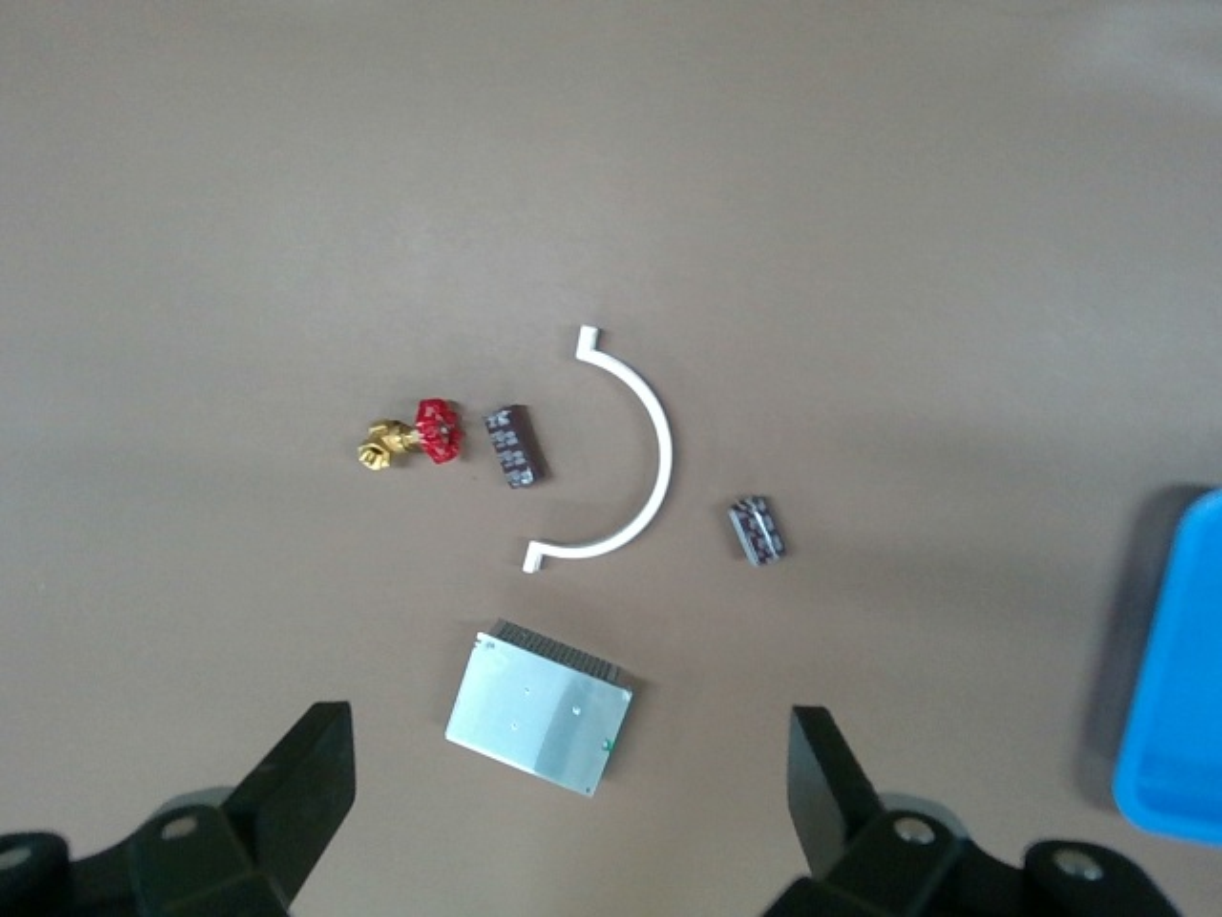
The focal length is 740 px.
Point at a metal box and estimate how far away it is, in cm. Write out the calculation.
Position in the image: (541, 705)
Edges: (465, 676), (618, 737)
Span in the image = sqrt((618 - 465)**2 + (737 - 676)**2) = 165 px
Real span ~ 13.0 cm
Distance from the camera = focal length * real span / span in the image = 740 * 13.0 / 165 = 58.3 cm
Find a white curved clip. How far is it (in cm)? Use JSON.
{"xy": [587, 342], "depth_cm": 55.8}
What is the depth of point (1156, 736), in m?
0.56
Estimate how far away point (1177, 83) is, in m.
0.50
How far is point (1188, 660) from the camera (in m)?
0.55
